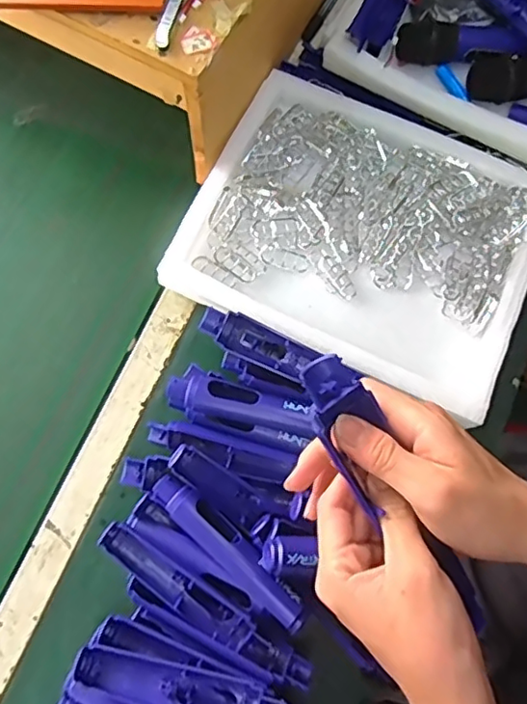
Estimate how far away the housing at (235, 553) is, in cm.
53.2
